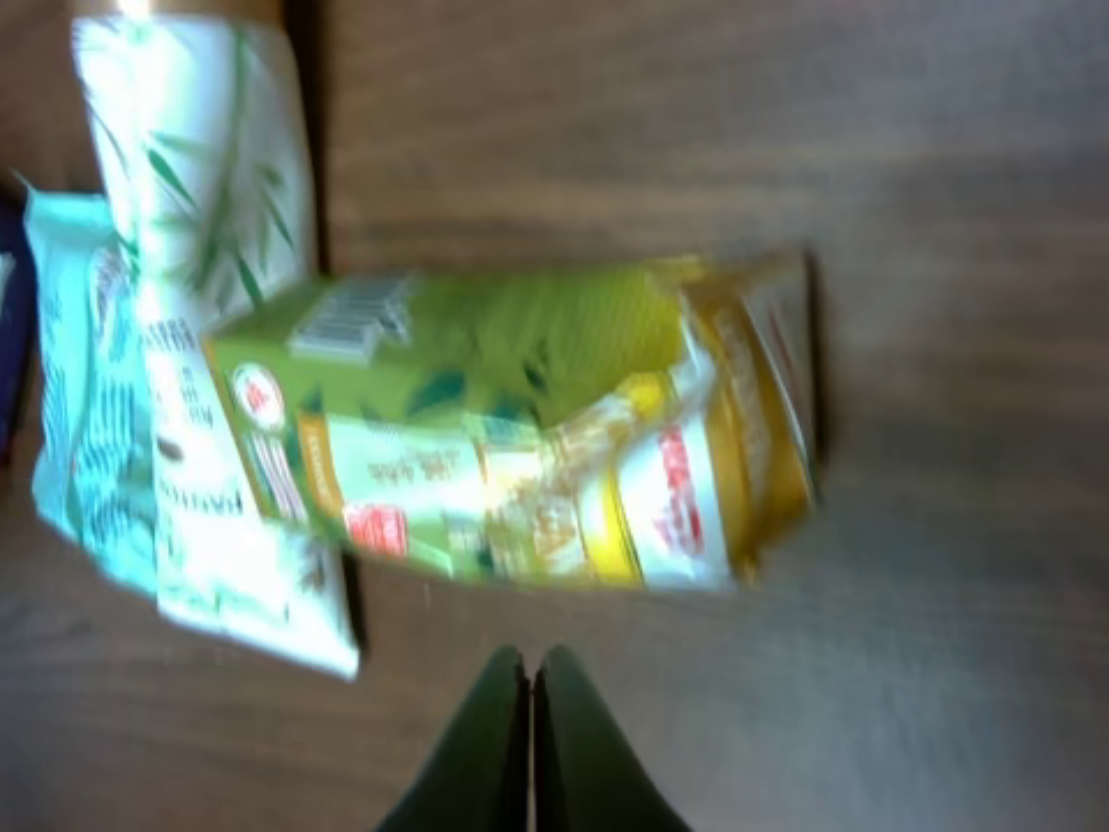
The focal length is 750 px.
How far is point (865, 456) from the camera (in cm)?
15.8
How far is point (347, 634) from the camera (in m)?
0.235
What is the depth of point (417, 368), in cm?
15.5
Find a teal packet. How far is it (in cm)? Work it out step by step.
Pixel: (95, 465)
Edges: (84, 195), (95, 558)
Span in pixels = sqrt((95 - 84)^2 + (558 - 195)^2) = 363 px
Actual span: about 12.1 cm
Distance from the camera = focal length * actual span / span in pixels = 750 * 12.1 / 363 = 25.0 cm
